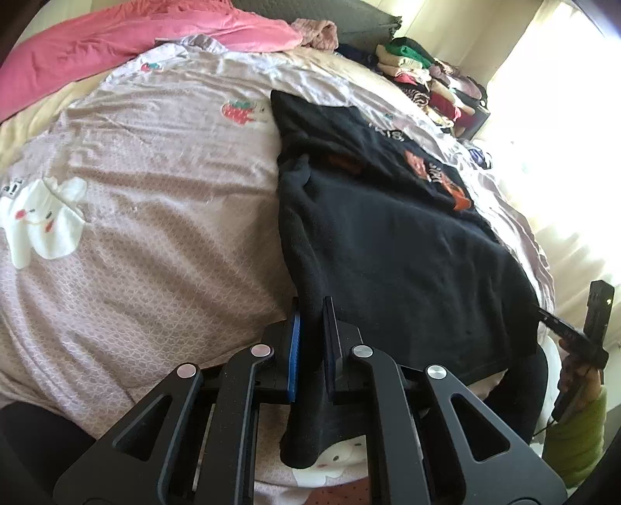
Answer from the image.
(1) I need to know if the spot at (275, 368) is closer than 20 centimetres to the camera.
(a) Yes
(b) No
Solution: (a) Yes
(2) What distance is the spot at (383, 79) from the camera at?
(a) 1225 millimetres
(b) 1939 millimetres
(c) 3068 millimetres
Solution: (a) 1225 millimetres
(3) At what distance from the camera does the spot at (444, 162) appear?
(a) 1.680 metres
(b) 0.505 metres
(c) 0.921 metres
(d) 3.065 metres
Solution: (b) 0.505 metres
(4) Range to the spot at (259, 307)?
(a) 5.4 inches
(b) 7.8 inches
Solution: (a) 5.4 inches
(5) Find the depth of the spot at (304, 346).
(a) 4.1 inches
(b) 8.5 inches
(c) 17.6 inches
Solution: (a) 4.1 inches
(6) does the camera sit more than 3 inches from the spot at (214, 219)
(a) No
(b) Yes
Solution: (b) Yes
